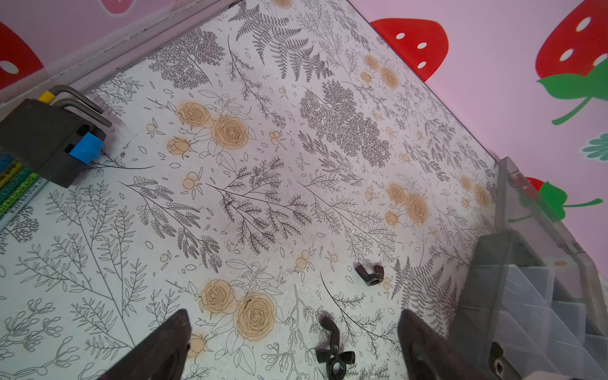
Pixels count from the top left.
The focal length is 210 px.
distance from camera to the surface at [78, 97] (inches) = 7.1
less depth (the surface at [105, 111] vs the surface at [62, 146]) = surface at [62, 146]
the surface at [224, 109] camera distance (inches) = 9.7
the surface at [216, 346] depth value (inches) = 7.4
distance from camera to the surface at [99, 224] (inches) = 7.1
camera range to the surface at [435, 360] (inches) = 2.7
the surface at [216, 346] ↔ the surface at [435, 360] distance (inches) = 7.1
